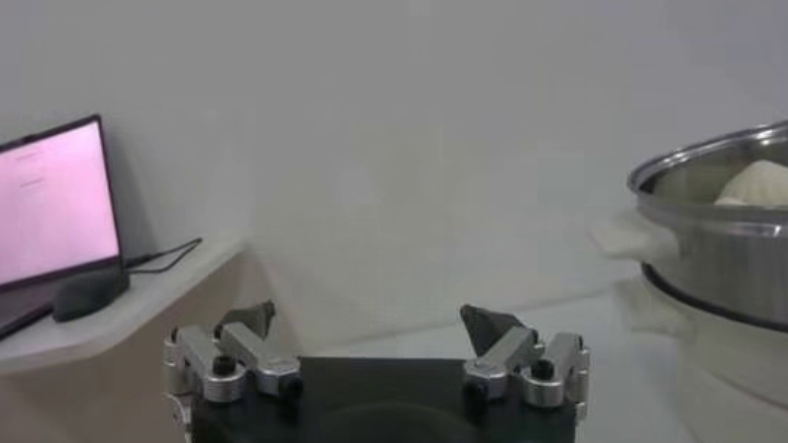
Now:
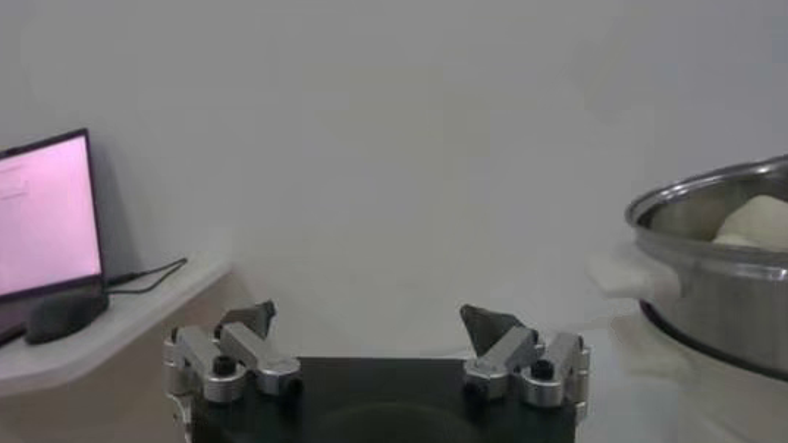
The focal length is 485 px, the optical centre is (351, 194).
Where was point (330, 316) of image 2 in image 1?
[343, 290]
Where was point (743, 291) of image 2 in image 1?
[738, 248]
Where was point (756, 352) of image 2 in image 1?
[750, 305]
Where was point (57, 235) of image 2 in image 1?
[76, 219]
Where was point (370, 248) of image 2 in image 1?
[380, 224]
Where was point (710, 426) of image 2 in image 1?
[709, 378]
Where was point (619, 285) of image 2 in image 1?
[621, 247]
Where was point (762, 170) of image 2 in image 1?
[761, 136]
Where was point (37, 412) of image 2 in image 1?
[63, 390]
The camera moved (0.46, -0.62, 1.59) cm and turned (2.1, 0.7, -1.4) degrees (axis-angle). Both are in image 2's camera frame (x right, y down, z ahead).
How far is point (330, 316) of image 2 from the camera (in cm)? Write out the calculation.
Same point in image 1: (343, 290)
Lens distortion: small
With the camera's turn undone = (343, 290) rotated by (-2.1, -0.7, 1.4) degrees = (334, 308)
Shift in y = 308 - 316 = -8 px, too small to triangulate
Depth ≈ 73.2 cm
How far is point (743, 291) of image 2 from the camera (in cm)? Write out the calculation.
Same point in image 1: (738, 248)
Lens distortion: small
With the camera's turn undone = (738, 248) rotated by (-2.1, -0.7, 1.4) degrees = (729, 275)
Shift in y = 275 - 291 = -16 px
Pixels from centre = 275 - 194 = 81 px
Depth = (focal length × move down - pixels from centre × move ahead) / shift = (485 × (-0.62) - 81 × 1.59) / (-16) = (-300.7 - 128.79) / (-16) = -429.49 / (-16) = 26.8 cm
